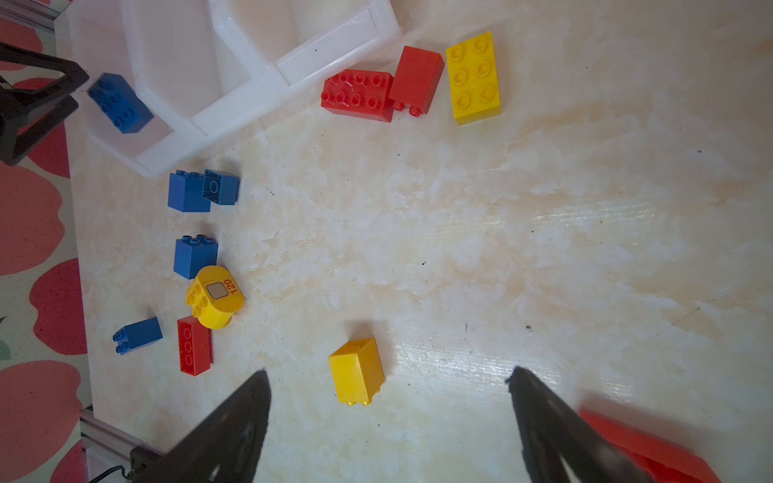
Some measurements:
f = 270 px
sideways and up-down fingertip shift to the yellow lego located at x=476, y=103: 6.1cm to the right, then 8.0cm up
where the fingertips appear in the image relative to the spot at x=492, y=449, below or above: above
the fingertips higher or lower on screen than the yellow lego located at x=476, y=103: lower
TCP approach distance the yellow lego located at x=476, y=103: 14.8cm
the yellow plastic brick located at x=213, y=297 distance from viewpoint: 30.2cm
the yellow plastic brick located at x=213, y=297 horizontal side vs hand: left
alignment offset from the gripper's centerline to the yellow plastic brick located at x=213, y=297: 19.6cm to the left, then 10.5cm down
